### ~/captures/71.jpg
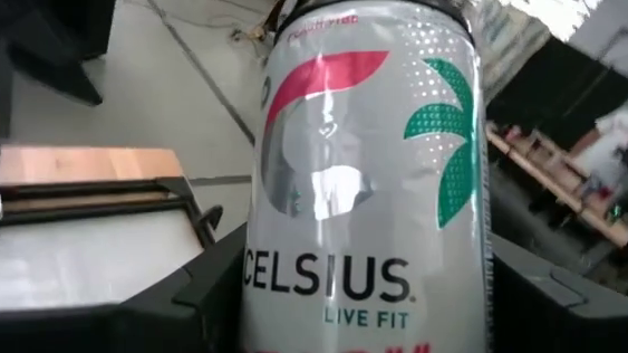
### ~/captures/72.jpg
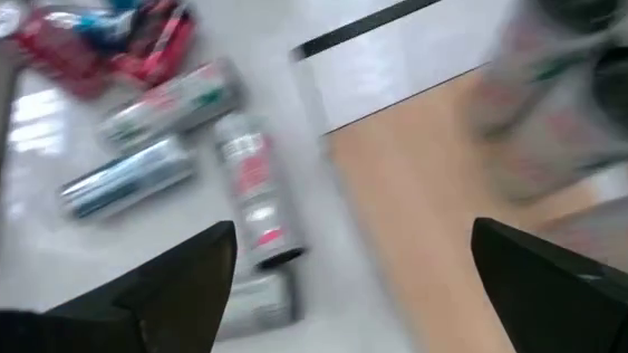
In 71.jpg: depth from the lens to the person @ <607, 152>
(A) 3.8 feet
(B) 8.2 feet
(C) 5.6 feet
(B)
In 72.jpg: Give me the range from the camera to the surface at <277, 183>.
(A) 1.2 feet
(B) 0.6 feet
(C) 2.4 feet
(A)
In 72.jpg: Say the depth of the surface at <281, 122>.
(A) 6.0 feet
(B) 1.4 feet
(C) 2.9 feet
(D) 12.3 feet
(B)
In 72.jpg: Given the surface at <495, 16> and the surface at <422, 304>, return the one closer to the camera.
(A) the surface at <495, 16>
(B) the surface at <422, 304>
(B)
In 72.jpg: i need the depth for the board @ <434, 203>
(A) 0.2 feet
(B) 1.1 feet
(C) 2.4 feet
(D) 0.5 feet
(B)
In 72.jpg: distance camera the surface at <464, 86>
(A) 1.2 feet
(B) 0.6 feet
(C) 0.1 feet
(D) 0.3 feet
(A)
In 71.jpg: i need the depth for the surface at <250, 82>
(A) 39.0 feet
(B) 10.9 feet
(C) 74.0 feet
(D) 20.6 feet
(B)
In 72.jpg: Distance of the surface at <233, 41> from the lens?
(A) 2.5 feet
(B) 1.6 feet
(B)
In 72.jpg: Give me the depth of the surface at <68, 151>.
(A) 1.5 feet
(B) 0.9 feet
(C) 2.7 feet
(A)
